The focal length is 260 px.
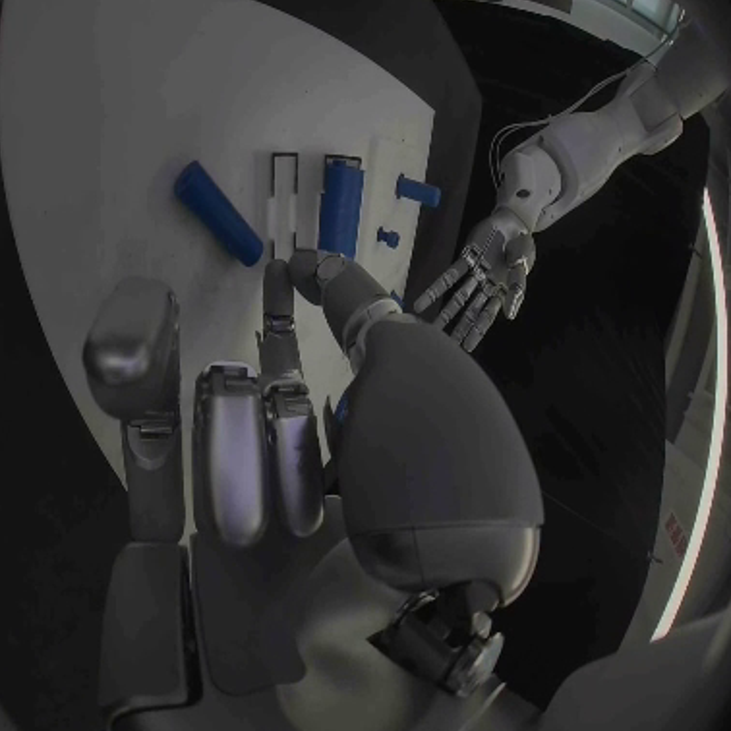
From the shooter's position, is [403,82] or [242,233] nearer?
[242,233]

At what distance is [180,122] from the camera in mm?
72

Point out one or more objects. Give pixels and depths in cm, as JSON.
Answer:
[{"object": "cylinder", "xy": [219, 211], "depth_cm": 9.5}]

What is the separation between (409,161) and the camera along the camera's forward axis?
0.258 meters

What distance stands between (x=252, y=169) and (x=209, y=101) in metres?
0.038

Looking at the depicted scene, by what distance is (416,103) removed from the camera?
0.766 ft

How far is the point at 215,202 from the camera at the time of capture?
0.300ft

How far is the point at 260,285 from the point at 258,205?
0.132 ft

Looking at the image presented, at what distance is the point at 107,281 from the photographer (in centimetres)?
6.9

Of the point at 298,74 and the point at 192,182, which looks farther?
the point at 298,74

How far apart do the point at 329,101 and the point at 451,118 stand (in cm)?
32.3

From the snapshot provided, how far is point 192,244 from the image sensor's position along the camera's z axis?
0.101 m

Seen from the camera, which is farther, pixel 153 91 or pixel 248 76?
pixel 248 76

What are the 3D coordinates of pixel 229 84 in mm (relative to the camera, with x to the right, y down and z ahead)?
(-60, -107, 82)

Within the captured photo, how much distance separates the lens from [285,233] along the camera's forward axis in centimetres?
13.9

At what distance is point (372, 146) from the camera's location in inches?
7.58

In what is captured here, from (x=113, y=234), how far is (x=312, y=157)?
0.112m

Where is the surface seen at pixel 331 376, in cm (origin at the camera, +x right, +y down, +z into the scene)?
(-3.6, 0.9, 27.9)
